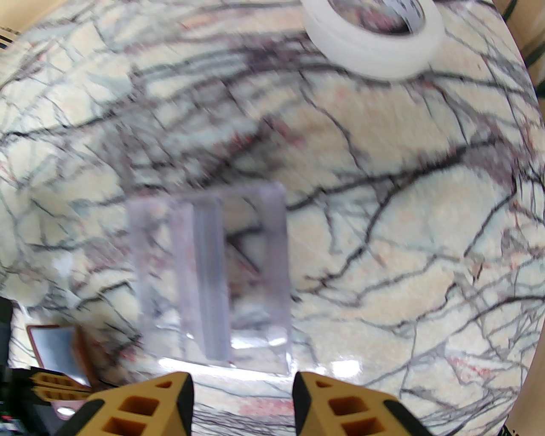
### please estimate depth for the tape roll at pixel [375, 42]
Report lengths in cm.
14.7 cm

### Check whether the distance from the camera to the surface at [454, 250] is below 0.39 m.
yes

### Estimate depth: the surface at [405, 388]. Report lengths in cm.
17.8 cm

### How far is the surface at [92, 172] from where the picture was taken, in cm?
22.9 cm

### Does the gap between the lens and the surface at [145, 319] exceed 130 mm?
yes

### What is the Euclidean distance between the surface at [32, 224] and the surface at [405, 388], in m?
0.404 m

